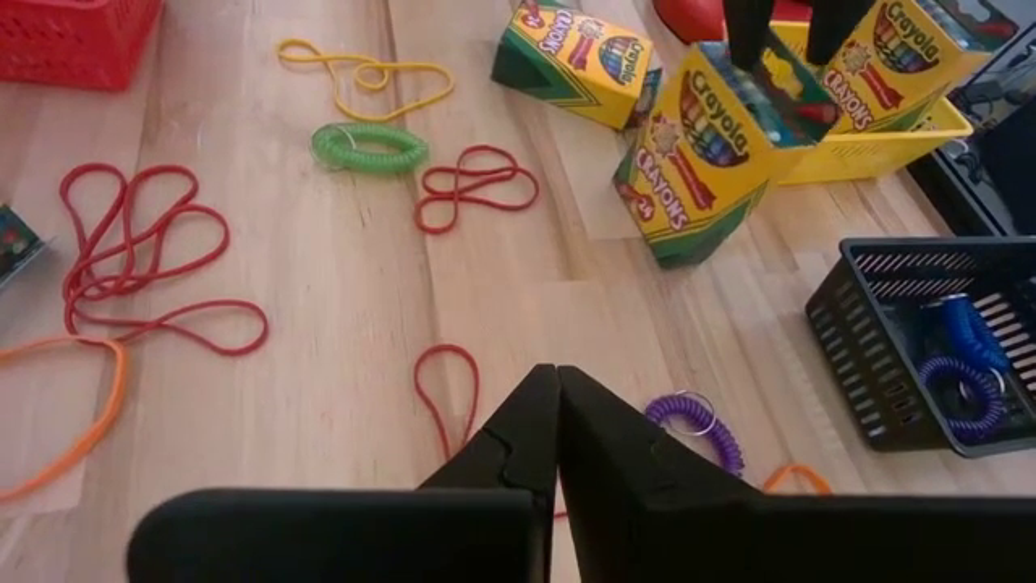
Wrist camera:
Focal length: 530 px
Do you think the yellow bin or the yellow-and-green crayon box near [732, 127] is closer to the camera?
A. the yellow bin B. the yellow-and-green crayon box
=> B. the yellow-and-green crayon box
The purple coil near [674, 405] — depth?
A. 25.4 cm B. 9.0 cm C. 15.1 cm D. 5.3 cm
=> A. 25.4 cm
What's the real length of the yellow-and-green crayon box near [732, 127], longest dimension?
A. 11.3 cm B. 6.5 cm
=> A. 11.3 cm
